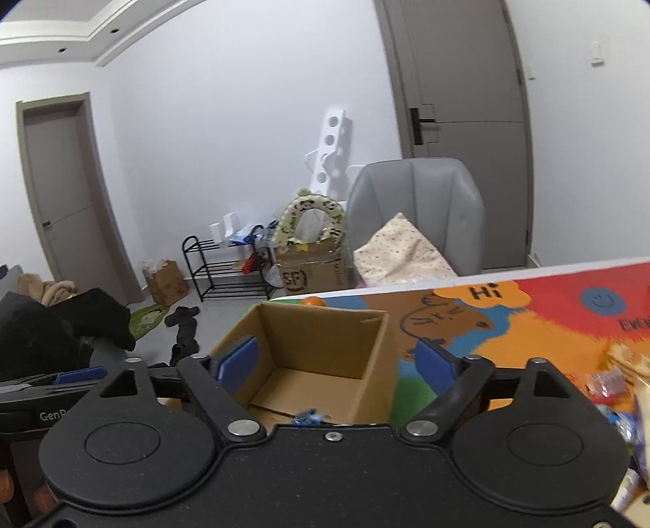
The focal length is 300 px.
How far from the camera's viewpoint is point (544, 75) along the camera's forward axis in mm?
1084

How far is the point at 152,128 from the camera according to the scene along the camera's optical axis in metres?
1.89

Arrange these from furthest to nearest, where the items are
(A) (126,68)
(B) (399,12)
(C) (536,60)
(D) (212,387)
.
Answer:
(A) (126,68)
(B) (399,12)
(C) (536,60)
(D) (212,387)

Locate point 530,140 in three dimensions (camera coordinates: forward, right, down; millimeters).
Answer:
(1496, 1236, -808)

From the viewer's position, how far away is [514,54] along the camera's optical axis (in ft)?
4.22

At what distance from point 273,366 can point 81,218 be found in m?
2.58

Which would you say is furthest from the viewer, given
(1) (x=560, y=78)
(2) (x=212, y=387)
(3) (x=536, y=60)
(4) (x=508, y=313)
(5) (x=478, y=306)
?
(3) (x=536, y=60)

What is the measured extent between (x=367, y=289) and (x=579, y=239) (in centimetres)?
131.3

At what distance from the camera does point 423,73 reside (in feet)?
4.86

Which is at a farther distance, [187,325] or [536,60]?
[187,325]

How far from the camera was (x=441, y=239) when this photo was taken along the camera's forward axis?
3.276 ft

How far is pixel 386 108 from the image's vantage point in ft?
5.33

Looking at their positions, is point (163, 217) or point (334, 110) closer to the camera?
point (334, 110)

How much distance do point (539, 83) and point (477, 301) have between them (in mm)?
1620

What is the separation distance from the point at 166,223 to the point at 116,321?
123.1cm

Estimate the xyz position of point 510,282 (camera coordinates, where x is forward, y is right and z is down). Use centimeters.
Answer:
(47.0, 31.0, 2.5)

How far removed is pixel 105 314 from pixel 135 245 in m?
1.42

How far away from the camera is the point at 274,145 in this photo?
5.979 feet

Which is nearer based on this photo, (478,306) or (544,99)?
(478,306)

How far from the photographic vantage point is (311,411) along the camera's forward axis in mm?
298

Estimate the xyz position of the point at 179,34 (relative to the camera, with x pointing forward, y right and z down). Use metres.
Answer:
(1.525, -1.146, -1.738)

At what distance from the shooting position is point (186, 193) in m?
2.08

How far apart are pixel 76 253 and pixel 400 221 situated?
2.46 meters
